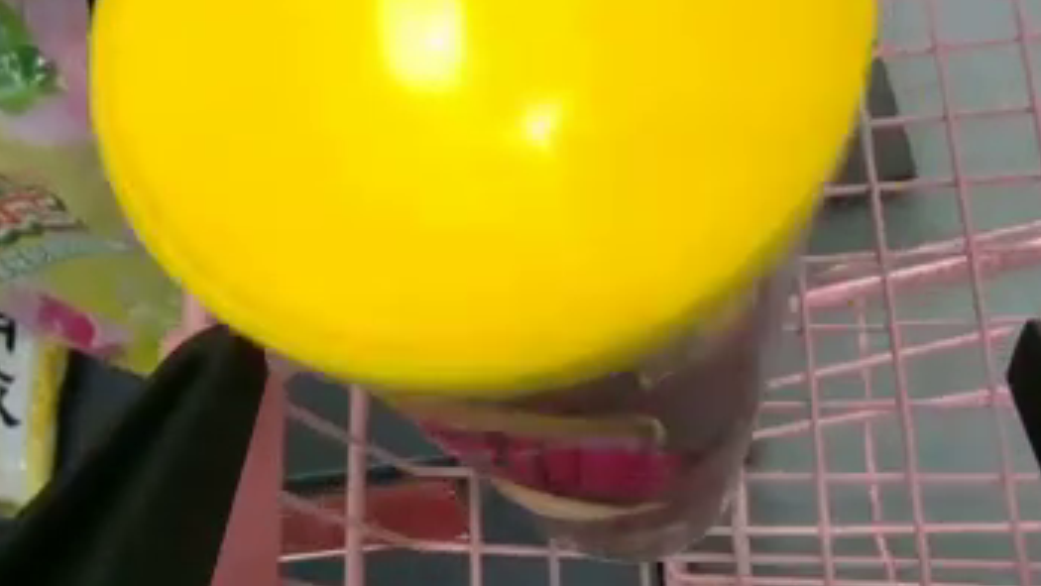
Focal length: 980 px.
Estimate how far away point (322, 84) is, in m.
0.078
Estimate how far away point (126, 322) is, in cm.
38.8
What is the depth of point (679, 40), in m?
0.077
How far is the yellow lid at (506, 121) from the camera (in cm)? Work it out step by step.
Real span: about 6.5 cm
Edge pixels: (96, 121), (855, 121)
Span in pixels = 855 - 96 = 759 px
Depth = focal length * real span / span in pixels = 980 * 6.5 / 759 = 8.4 cm
